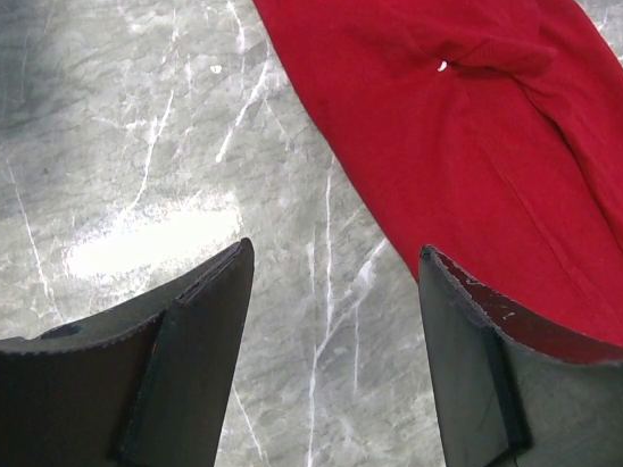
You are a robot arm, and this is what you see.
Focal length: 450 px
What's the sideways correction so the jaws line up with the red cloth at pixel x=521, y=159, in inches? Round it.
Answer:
5 to the right
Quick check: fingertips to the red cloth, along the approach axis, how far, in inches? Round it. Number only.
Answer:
7
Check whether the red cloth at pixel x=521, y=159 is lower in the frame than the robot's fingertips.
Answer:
no
